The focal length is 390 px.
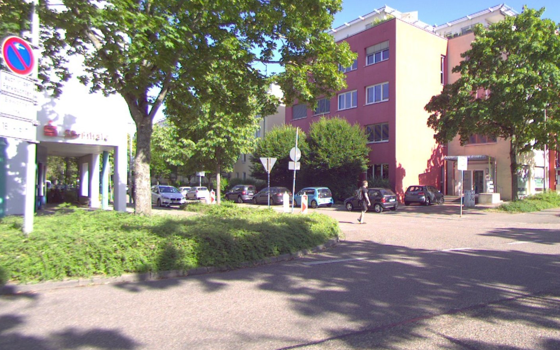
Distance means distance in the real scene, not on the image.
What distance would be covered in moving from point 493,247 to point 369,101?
87.2 ft

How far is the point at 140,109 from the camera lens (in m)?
9.32

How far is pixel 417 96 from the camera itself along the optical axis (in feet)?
110

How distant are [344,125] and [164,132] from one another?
15852 mm

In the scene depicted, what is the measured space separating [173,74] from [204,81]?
1.82 m

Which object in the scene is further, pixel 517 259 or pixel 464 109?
pixel 464 109

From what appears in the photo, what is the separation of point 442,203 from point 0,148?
915 inches

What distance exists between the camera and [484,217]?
677 inches

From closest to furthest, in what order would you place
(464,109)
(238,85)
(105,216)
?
1. (105,216)
2. (238,85)
3. (464,109)

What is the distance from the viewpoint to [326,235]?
10.4 meters

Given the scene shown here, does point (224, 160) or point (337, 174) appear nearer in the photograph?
point (224, 160)

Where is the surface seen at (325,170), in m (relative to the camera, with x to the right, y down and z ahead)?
(3.81, -0.41, 31.65)

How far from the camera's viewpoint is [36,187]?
20719 mm

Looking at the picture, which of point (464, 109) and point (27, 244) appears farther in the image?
point (464, 109)

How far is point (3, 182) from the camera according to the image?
14586mm

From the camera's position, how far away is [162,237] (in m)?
7.21

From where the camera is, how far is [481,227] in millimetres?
13210

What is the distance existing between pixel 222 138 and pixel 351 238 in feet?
36.9

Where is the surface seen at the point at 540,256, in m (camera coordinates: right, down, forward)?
(5.33, 1.61, 7.51)

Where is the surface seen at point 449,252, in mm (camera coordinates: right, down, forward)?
(3667, 1610, 8087)

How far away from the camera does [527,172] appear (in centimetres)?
3324

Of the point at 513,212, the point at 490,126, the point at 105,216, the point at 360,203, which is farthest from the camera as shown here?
the point at 490,126

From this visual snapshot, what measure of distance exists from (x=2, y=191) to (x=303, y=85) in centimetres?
1156
